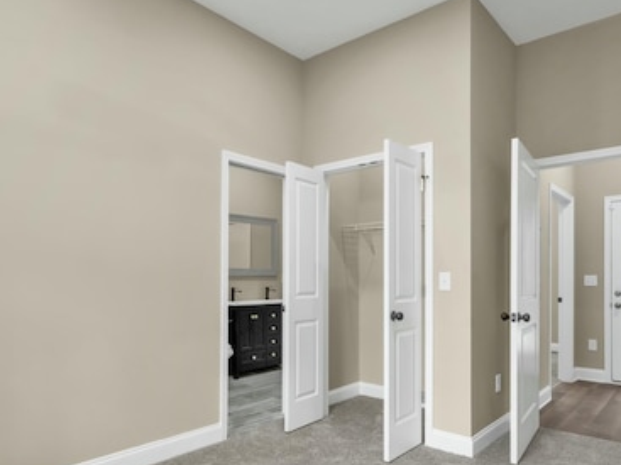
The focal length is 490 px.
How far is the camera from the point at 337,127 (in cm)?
419

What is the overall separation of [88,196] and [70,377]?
3.29ft

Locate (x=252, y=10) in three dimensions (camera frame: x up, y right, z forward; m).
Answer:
(1.57, -0.44, 3.63)

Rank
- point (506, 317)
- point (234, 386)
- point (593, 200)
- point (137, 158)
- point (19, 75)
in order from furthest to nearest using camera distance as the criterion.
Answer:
point (593, 200), point (234, 386), point (506, 317), point (137, 158), point (19, 75)

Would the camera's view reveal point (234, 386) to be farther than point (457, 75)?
Yes

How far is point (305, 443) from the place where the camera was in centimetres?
338

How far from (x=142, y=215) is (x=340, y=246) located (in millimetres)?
2397

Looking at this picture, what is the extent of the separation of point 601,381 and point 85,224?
5900 mm

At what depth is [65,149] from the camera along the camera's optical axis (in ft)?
8.28

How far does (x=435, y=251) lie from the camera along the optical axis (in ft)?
11.9

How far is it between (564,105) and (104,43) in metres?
3.36

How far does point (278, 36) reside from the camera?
13.2 feet

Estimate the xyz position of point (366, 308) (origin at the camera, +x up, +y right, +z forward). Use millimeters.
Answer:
(-769, 519, 5017)

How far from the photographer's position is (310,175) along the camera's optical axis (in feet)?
13.2

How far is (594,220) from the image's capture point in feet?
20.6

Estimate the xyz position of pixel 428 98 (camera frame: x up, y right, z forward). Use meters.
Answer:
(0.92, 0.79, 3.72)

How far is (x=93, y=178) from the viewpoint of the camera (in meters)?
2.65

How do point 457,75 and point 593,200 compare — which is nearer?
point 457,75

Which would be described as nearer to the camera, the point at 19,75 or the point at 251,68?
the point at 19,75

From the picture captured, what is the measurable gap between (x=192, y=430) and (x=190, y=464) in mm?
287

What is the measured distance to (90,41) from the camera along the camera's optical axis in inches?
107

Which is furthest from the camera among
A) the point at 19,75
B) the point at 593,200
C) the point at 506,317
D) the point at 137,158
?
the point at 593,200

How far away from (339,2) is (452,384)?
272cm
